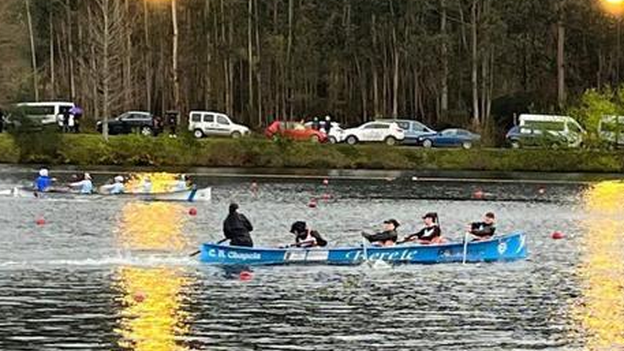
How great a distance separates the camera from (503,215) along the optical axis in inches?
3027

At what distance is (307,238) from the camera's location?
5040 cm

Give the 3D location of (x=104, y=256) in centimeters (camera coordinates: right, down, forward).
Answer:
(-694, 270, 5441)

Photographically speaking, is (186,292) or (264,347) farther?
(186,292)

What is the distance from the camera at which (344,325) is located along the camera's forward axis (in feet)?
124

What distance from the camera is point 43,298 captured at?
4304 centimetres

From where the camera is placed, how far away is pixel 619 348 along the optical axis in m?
34.9

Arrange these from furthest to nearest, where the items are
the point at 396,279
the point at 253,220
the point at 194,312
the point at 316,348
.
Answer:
the point at 253,220, the point at 396,279, the point at 194,312, the point at 316,348

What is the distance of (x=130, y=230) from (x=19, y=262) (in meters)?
13.6

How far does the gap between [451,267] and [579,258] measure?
286 inches

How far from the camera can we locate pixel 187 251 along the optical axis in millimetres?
56295

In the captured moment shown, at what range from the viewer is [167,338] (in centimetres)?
3583

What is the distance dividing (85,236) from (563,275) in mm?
20214

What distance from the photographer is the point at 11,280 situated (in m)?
47.4

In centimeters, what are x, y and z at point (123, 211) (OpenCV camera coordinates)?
(-882, 167, 7623)

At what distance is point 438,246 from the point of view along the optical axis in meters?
50.7

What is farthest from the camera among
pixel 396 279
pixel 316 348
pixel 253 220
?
pixel 253 220

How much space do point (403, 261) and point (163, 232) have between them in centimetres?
1602

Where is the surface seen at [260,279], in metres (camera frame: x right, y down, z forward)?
(-1.53, 3.06, 47.64)

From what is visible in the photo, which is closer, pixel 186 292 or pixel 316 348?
pixel 316 348

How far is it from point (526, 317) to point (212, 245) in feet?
43.2

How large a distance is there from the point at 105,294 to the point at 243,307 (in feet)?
16.1

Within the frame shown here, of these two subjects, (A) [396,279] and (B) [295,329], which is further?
(A) [396,279]
